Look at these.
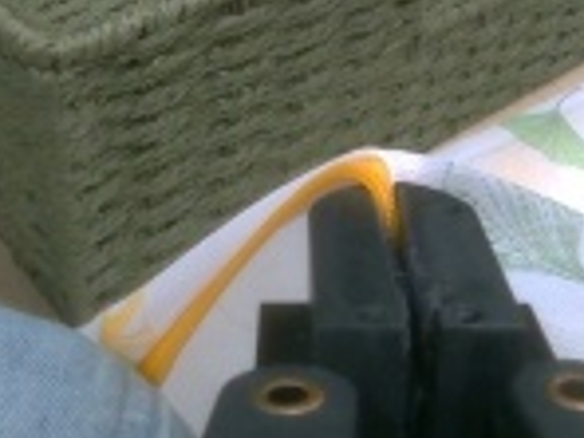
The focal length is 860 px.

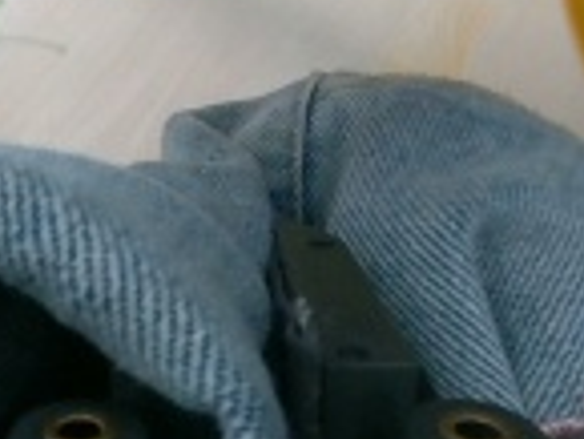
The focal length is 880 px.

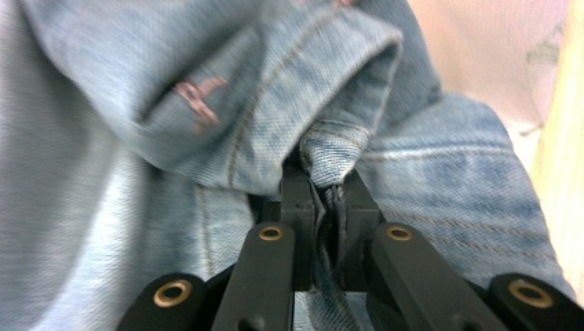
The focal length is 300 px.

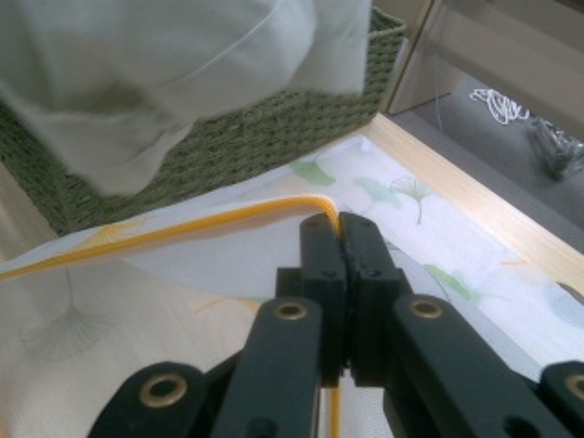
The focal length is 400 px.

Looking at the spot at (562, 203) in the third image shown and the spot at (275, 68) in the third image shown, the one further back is the spot at (562, 203) in the third image shown.
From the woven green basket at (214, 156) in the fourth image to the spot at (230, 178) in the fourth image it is 3.8 cm.
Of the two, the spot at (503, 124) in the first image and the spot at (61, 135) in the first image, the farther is the spot at (503, 124) in the first image.
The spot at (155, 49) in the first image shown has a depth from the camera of 22.7 cm.
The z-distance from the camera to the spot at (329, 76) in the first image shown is 28.6 cm.
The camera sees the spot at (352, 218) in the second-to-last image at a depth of 7.8 cm.
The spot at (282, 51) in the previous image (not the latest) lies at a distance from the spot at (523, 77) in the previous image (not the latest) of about 16.4 cm.
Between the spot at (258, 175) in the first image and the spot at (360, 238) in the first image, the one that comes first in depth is the spot at (360, 238) in the first image.
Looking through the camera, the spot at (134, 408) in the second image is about 7.7 cm away.
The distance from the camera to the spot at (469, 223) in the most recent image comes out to 40.3 cm.
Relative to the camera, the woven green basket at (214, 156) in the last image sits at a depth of 32.1 cm.
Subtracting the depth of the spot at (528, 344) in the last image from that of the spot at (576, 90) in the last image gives 97.7 cm.
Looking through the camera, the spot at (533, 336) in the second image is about 11.0 cm away.
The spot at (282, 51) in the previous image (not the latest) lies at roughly 9.3 cm from the camera.
